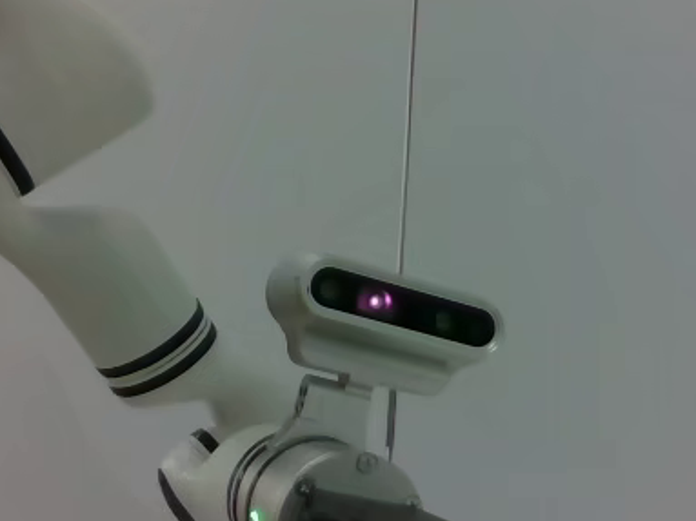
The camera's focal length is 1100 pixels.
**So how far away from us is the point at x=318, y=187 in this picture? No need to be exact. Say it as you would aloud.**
eighty-two centimetres

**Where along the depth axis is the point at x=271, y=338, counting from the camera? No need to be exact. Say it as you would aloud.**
eighty-one centimetres

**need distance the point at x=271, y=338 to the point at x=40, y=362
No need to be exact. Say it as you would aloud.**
sixteen centimetres

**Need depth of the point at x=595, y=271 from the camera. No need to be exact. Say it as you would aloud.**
eighty-three centimetres

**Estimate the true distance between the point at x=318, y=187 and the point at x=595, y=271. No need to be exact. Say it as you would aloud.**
twenty-two centimetres

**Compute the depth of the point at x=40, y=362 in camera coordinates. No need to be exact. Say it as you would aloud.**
eighty centimetres

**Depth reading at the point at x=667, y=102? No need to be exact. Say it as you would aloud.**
eighty-four centimetres

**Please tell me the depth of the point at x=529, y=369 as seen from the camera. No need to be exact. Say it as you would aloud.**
eighty-two centimetres

